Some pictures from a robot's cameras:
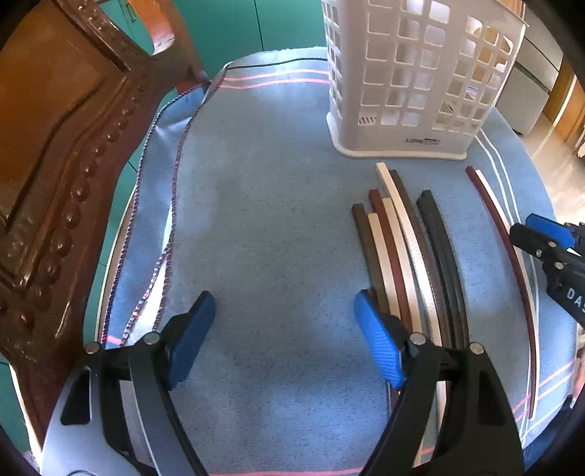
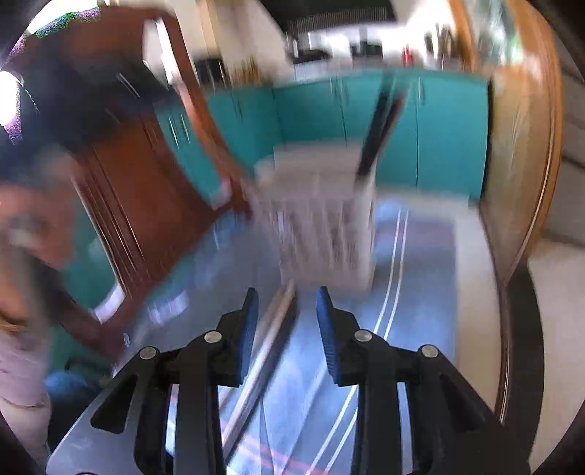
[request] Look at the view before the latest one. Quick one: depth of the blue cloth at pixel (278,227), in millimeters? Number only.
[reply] 140
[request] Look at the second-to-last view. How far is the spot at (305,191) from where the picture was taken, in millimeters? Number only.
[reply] 150
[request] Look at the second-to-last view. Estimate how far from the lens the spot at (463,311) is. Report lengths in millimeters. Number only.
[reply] 102
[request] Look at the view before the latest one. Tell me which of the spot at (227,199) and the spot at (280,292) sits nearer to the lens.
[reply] spot at (280,292)
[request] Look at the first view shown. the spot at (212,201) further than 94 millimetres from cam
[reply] Yes
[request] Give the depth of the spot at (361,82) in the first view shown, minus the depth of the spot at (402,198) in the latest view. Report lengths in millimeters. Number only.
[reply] -1042
